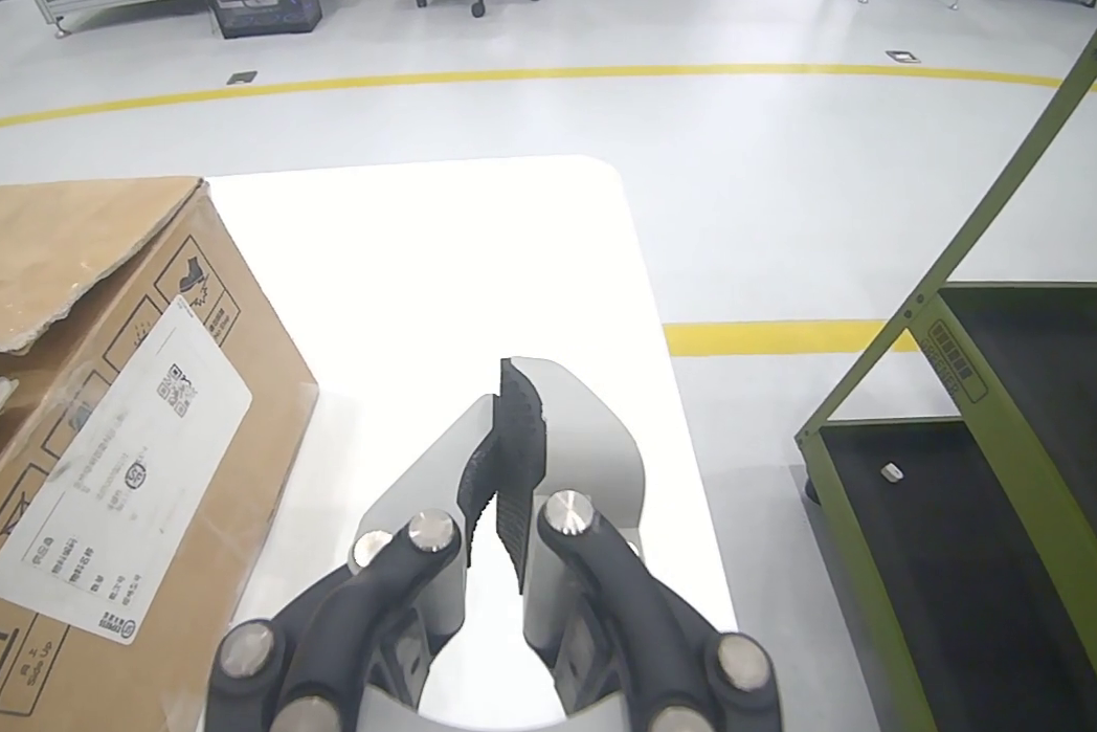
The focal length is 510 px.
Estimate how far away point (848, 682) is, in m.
0.743
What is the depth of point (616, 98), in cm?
179.5
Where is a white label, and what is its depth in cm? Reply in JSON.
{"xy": [89, 553], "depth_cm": 17.7}
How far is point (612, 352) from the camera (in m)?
0.357
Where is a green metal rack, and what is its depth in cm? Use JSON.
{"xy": [1020, 583], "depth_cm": 67.4}
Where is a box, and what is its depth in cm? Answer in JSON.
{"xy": [85, 399], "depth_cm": 17.5}
